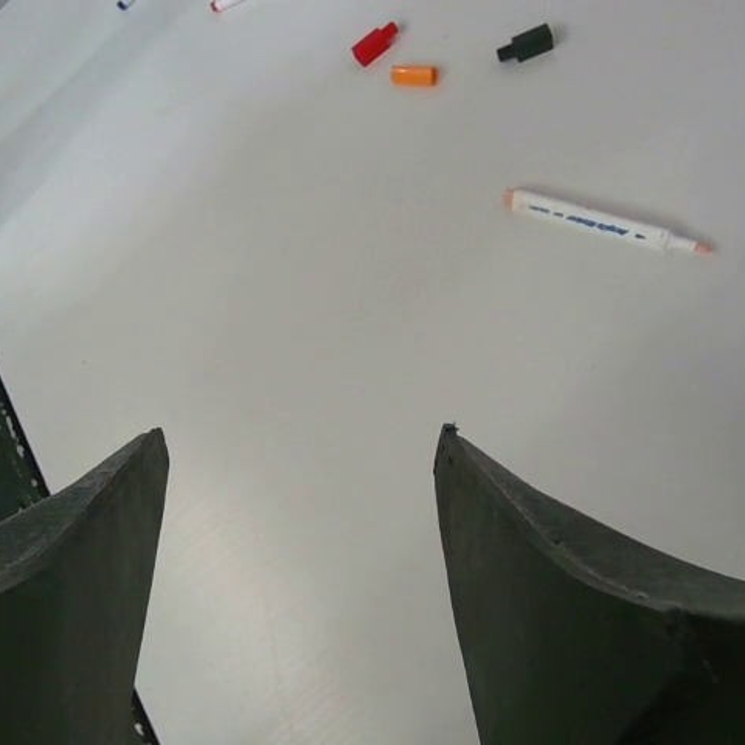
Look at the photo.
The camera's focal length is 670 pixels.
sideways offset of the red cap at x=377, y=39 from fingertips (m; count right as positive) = +0.052
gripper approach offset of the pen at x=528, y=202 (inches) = 9.3
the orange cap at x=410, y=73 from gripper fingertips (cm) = 37.6
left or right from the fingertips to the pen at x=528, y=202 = right
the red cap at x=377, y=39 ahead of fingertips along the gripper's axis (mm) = 396
